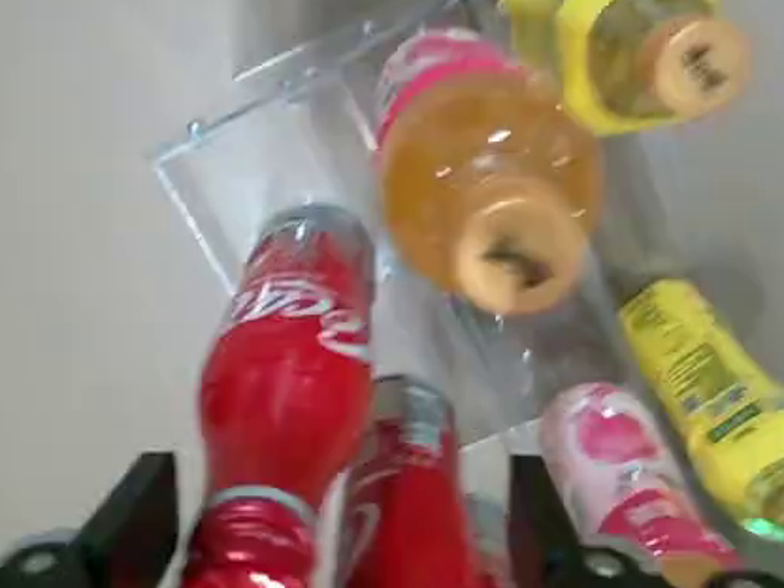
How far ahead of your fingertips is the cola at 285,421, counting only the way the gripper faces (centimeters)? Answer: Around 2.8 centimeters.
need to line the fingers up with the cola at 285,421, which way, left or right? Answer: Left.
